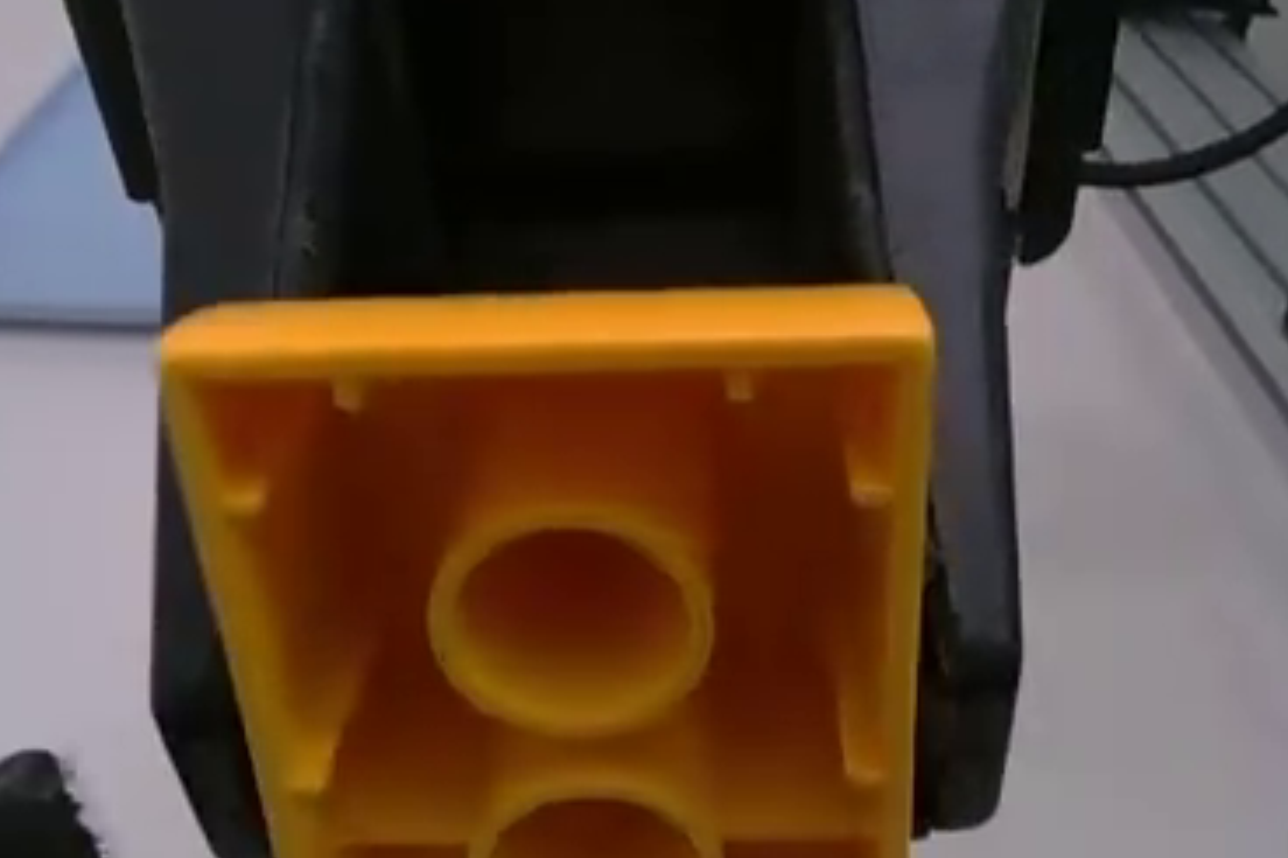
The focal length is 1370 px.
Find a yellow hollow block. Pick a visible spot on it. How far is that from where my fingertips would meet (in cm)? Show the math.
Where the fingertips would meet: at (701, 835), depth ~ 9.5 cm
Yellow hollow block: at (568, 562), depth ~ 7.1 cm
Ahead = object depth - fingertip depth = 7.1 - 9.5 = -2.4 cm
Right of the fingertips ~ -0.7 cm
Down from the fingertips ~ -2.3 cm
Straight-line distance = sqrt(ahead**2 + right**2 + down**2) = sqrt((-2.4)**2 + (-0.7)**2 + (-2.3)**2) = 3.4 cm
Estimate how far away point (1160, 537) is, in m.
0.477
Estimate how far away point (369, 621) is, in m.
0.072
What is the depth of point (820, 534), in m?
0.069
